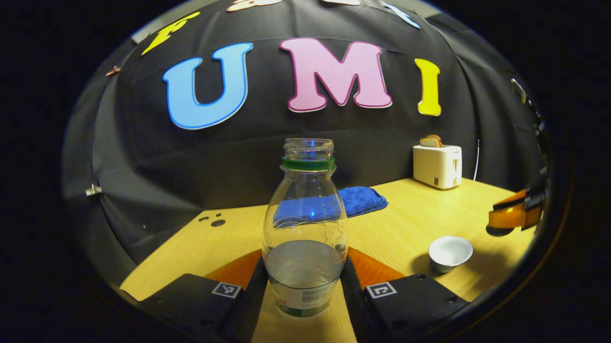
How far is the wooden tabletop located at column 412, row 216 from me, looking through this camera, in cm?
I'd estimate 34.2 cm.
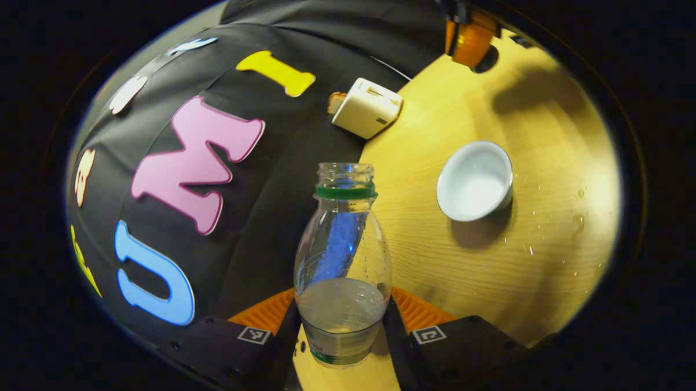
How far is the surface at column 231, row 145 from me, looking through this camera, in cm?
I'd estimate 39.9 cm.
